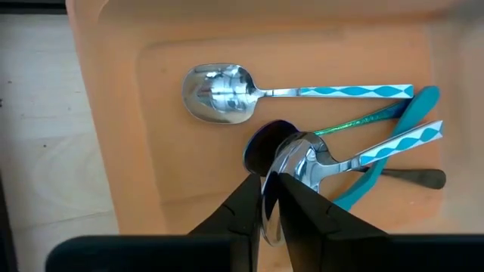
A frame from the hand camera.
**Question:** Where does the orange tray near (113, 113) sit, left or right, with respect to the gripper? Use a full sentence.
**Answer:** The orange tray near (113, 113) is positioned to the gripper's left.

**Question:** Distance the end effector must still advance to draw even with the orange tray near (113, 113)? Use a full sentence.
**Answer:** For the fingertips to be even with the orange tray near (113, 113), the arm must advance 1.5 in.

